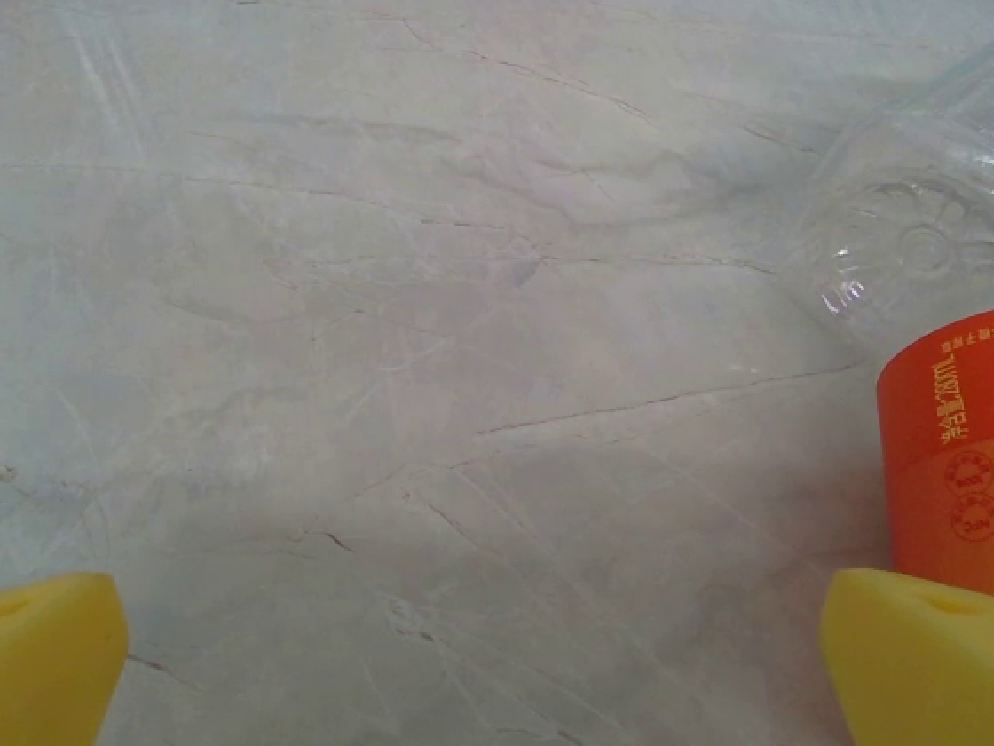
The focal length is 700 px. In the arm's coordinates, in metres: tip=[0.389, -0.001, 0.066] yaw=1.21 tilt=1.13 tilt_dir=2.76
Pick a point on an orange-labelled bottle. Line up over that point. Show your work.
Orange-labelled bottle: at (962, 452)
Spot straight below the gripper: (459, 696)
Offset right in the image ≈ 0.081 m
Offset up in the image ≈ 0.025 m
Image right, in the arm's axes = (cos(yaw), sin(yaw)) = (cos(1.21), sin(1.21)) = (0.353, 0.936)
Image up, in the arm's axes = (-sin(yaw), cos(yaw)) = (-0.936, 0.353)
Move = offset right · image right + offset up · image up = 0.081 · (0.353, 0.936) + 0.025 · (-0.936, 0.353) = (0.005, 0.085) m
Goal = tip + move = (0.389, -0.001) + (0.005, 0.085) = (0.394, 0.084) m
Distance to move = √(0.005² + 0.085²) = 0.085 m
Lined up before the move (within 0.02 m)? 0.085 ≥ 0.02, so no
